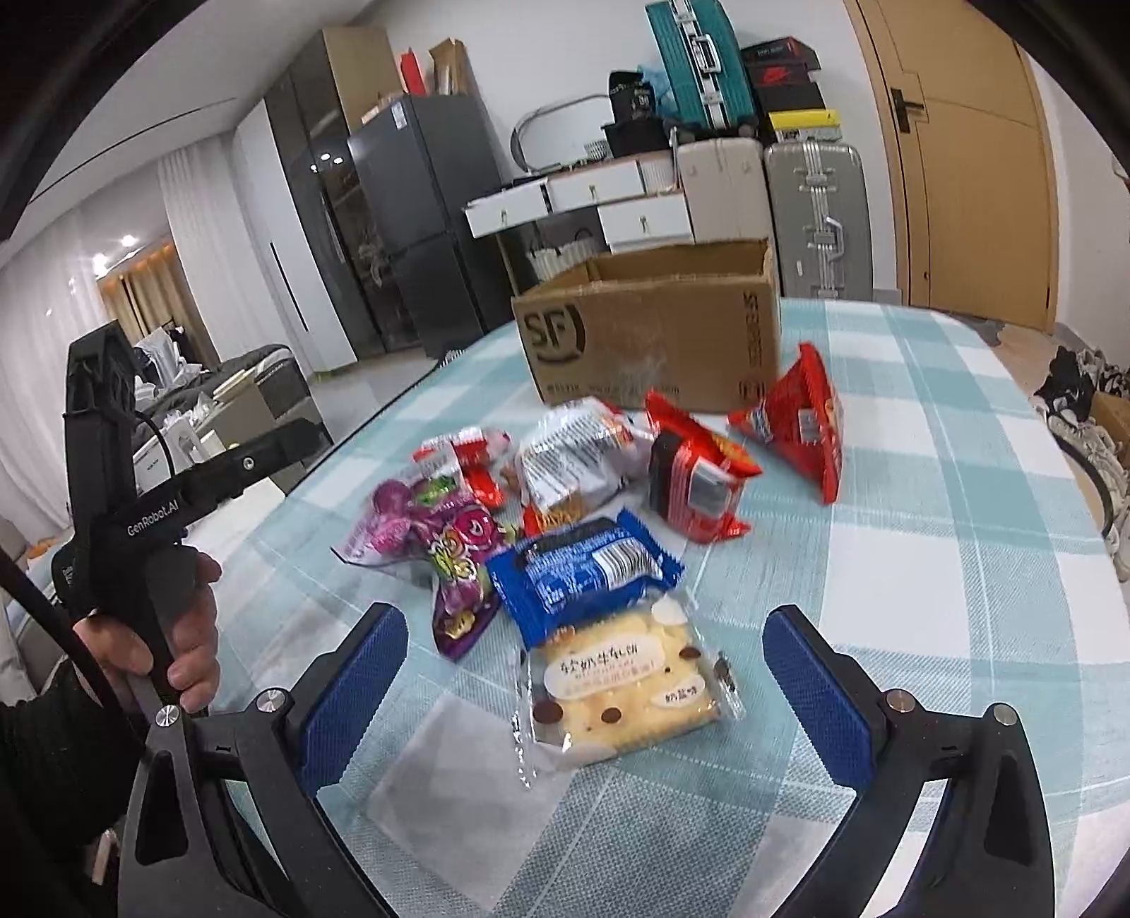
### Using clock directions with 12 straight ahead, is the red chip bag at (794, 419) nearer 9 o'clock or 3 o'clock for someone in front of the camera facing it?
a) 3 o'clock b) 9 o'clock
b

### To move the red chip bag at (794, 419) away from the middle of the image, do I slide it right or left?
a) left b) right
b

